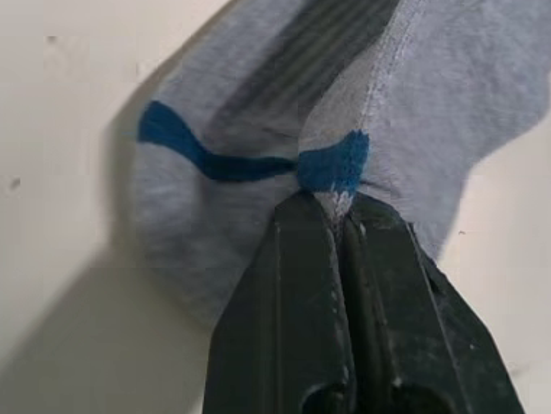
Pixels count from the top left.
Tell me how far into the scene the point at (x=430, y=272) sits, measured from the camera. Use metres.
Its depth is about 0.075 m.
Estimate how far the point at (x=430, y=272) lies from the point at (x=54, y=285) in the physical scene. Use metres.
It comes to 0.066 m.
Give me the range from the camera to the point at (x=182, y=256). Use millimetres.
110 mm, roughly.
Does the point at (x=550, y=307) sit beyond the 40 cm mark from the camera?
No
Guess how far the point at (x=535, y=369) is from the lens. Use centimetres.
17.1 cm or so.
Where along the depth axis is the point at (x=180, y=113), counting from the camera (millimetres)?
Maybe 119 mm.
